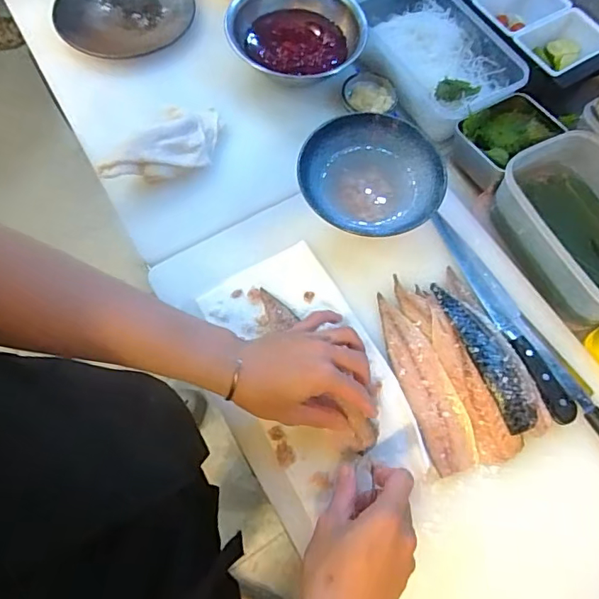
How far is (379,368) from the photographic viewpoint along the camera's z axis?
21.62 inches

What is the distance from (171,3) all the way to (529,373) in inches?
28.69

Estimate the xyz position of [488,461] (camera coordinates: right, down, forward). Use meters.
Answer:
(0.201, 0.171, 0.522)

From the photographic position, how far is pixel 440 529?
50.3 centimetres

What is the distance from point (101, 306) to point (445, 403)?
0.354m

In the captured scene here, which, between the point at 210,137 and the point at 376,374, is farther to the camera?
the point at 210,137

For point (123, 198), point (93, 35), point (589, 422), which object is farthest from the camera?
point (93, 35)

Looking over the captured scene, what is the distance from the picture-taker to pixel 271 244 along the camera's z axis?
0.609 m

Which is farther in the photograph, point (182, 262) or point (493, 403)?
point (182, 262)

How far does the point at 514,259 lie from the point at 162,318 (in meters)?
0.445

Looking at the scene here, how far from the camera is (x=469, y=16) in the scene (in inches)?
27.71

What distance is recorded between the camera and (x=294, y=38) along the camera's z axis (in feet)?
2.284

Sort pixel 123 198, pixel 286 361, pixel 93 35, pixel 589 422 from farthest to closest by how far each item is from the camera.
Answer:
pixel 93 35, pixel 123 198, pixel 589 422, pixel 286 361

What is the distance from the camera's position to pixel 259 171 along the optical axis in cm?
64.1

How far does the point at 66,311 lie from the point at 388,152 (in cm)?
40.9

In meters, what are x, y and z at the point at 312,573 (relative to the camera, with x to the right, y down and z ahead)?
(0.011, 0.219, 0.413)

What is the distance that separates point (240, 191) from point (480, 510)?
45.9cm

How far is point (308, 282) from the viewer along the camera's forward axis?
23.23 inches

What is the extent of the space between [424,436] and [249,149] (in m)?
0.427

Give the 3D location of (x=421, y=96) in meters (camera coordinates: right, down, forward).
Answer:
(0.170, -0.283, 0.653)

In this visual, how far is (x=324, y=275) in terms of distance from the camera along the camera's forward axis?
59.6 cm

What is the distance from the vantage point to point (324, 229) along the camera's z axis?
2.008ft
